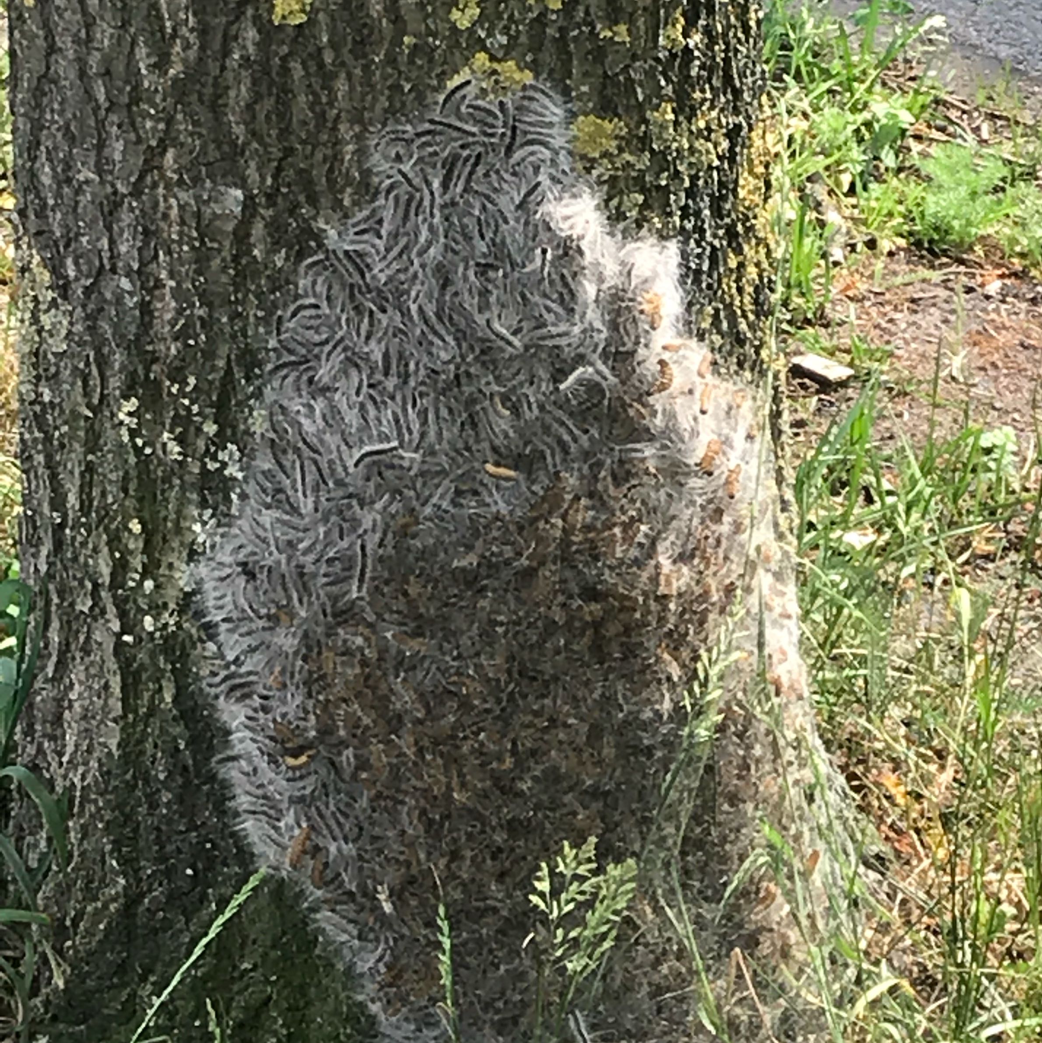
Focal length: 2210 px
Which of the two, the wood chip located at (821,369) or the crusty lichen located at (493,75), is further from the camera?
(A) the wood chip
(B) the crusty lichen
Answer:
A
the depth at the point at (399,379)?
(A) 910 millimeters
(B) 1373 millimeters
Answer:
A
What depth does the camera see the point at (500,402) at?
(A) 1568 millimeters
(B) 910 millimeters
Answer:
B
The crusty lichen located at (493,75) from the wood chip located at (821,369), distance?
(A) 816 millimeters
(B) 1162 millimeters
(C) 573 millimeters
(D) 1654 millimeters
Answer:
A
How far is the point at (542,311) from where the picture was taken?
(A) 1723 millimeters
(B) 3299 millimeters
(C) 900 millimeters
Answer:
C
